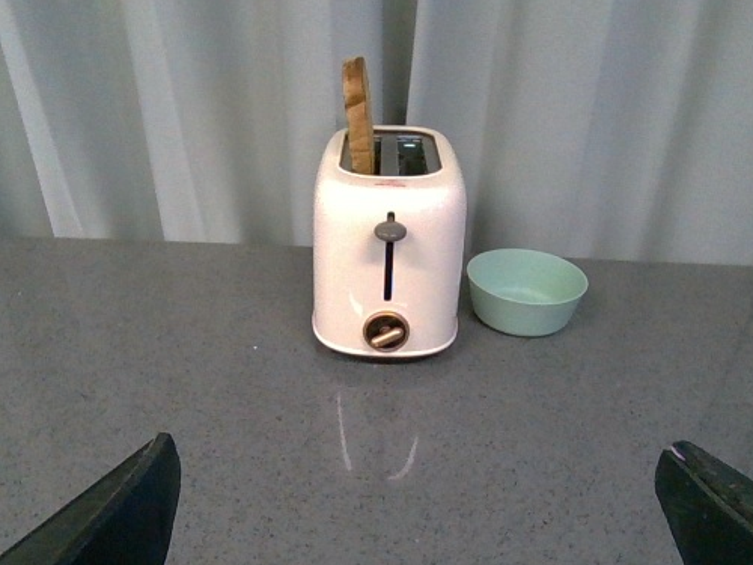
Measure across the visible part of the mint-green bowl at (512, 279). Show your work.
Physical size ≈ 11.6 cm
Edges: (470, 293), (583, 293)
Size in pixels = 583 − 470 = 113 px
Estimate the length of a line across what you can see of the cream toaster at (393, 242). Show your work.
Physical size ≈ 12.3 cm
Edges: (313, 238), (462, 246)
Size in pixels = √((462 − 313)² + (246 − 238)²) = 149 px
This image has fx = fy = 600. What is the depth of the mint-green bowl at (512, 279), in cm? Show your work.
Depth = focal length × physical size ÷ size in pixels = 600 × 11.6 ÷ 113 = 61.6 cm
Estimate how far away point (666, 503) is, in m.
0.10
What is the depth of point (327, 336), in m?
0.54
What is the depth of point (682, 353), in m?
0.57
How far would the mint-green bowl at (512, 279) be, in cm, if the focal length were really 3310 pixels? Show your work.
Depth = focal length × physical size ÷ size in pixels = 3310 × 11.6 ÷ 113 = 339.8 cm
